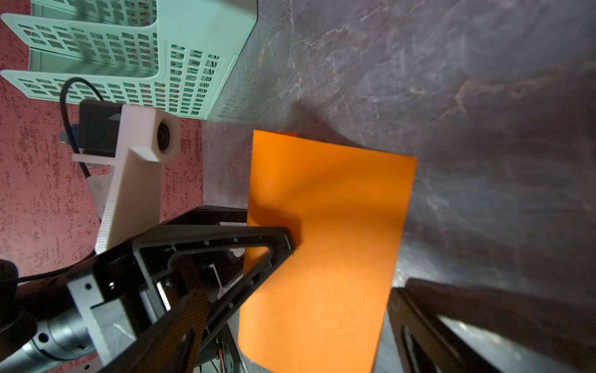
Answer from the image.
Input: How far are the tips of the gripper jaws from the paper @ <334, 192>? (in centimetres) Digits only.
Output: 5
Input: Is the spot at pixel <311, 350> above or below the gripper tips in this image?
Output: below
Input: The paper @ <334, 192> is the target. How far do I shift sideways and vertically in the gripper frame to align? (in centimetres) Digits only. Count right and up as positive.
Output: [2, 3]
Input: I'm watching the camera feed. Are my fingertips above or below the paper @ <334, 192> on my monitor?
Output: below
